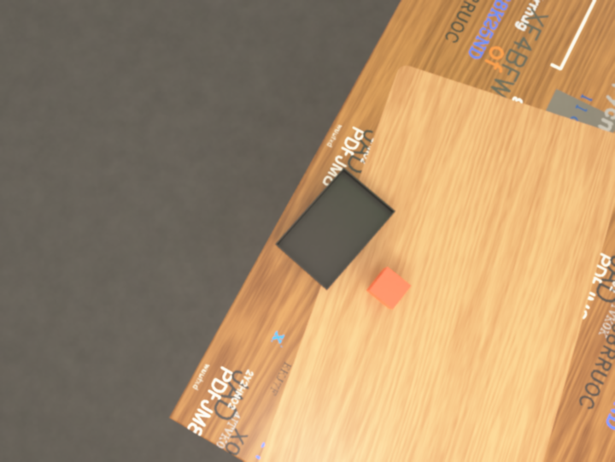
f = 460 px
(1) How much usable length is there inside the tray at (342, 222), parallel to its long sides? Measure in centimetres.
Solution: 13 cm
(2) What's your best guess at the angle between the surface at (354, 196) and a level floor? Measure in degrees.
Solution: 0 deg
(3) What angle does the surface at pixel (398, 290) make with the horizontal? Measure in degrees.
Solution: 0 deg
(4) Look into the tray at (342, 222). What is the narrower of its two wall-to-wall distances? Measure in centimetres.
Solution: 8 cm
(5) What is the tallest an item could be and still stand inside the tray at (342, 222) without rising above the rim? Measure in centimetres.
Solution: 1 cm
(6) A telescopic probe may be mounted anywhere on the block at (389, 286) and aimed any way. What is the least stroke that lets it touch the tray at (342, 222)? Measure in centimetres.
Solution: 3 cm
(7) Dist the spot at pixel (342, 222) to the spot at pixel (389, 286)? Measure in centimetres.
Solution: 10 cm
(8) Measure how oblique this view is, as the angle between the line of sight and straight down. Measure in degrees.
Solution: 8 deg
